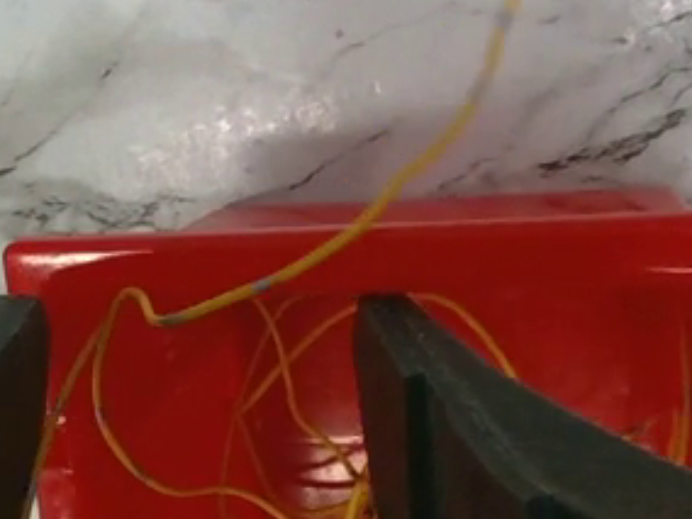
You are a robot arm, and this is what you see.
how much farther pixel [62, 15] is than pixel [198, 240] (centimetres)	7.5
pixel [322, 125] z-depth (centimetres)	21.6
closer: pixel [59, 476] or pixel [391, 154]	pixel [59, 476]
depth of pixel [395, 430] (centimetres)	12.1
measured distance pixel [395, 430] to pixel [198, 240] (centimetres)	4.5
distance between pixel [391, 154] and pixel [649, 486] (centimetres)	14.4
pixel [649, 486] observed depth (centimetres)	7.7
